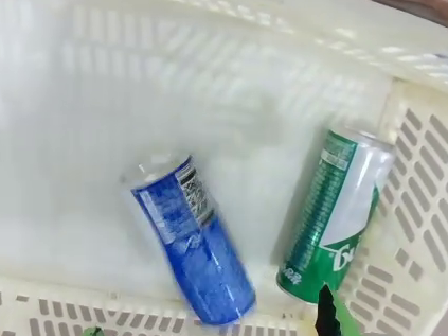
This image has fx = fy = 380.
The breadth of the blue can seen at (191, 237) is about 4 cm.
The segment joining the green can seen at (336, 217) and the blue can seen at (191, 237) has a length of 10 cm.
The longest measurement of the blue can seen at (191, 237) is around 14 cm.
